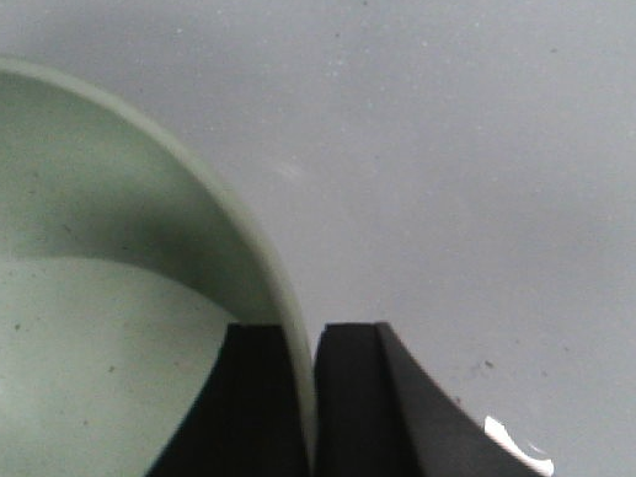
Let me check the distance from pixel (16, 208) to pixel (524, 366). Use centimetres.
Roughly 14.0 centimetres.
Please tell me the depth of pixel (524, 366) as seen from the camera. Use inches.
About 6.9 inches from the camera.
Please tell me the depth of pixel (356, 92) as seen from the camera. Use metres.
Roughly 0.178 metres.
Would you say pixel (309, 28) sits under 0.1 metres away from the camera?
Nope
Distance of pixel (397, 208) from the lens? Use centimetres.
Roughly 17.7 centimetres from the viewpoint.
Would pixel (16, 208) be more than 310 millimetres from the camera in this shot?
Nope
